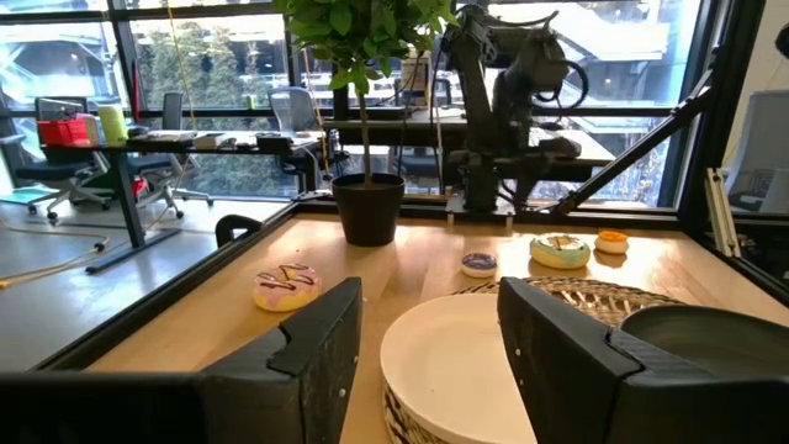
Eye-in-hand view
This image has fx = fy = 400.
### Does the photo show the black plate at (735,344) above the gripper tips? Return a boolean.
false

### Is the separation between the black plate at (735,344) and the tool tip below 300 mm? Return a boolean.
false

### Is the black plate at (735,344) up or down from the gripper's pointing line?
down

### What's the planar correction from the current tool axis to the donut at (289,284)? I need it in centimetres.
13.1 cm to the left, 15.4 cm down

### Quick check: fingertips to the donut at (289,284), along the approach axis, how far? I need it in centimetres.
~29.3 cm

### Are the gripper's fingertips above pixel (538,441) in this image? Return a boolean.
true

